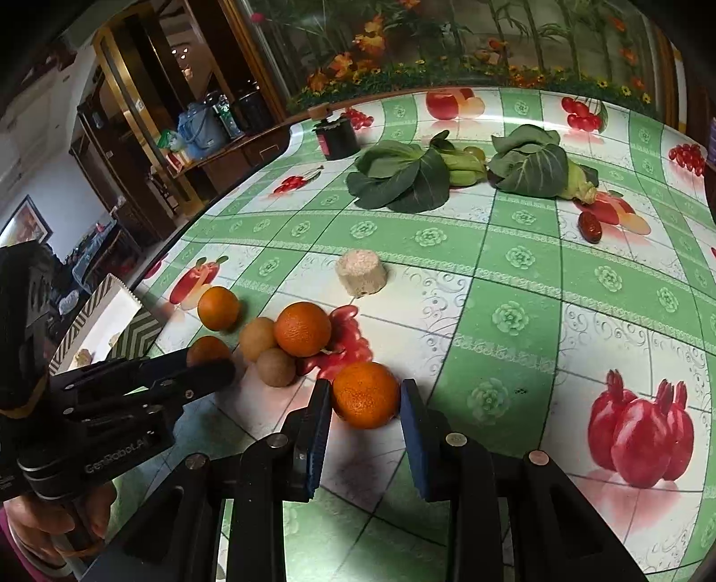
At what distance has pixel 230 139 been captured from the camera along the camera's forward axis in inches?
49.01

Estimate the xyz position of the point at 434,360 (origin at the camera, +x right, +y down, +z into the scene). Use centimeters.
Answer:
(3.8, 2.2, 13.7)

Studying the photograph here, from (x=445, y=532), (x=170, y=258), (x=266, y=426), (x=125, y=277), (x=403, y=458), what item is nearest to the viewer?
(x=445, y=532)

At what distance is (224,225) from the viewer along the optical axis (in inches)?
13.38

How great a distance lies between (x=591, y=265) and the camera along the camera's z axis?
5.42 inches

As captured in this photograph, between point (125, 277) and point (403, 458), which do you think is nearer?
point (403, 458)

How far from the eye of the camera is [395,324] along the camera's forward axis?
15.7 cm

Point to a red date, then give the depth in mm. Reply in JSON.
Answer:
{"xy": [590, 227], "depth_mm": 143}

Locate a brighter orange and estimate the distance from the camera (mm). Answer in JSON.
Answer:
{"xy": [366, 395], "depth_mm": 109}

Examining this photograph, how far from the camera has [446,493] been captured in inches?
2.43

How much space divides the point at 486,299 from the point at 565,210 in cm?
13.3

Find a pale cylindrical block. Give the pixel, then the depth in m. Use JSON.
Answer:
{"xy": [361, 273], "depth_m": 0.164}

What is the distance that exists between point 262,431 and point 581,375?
0.175 meters

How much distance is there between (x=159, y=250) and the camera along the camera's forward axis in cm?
276.7

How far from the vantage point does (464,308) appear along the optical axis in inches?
5.90

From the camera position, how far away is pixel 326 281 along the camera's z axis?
198mm

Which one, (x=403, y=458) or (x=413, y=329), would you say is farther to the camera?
(x=413, y=329)

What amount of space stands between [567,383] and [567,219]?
14.6 centimetres

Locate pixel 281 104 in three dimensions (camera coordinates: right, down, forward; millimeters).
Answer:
(-395, -1067, 1035)

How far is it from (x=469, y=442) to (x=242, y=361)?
0.502 ft
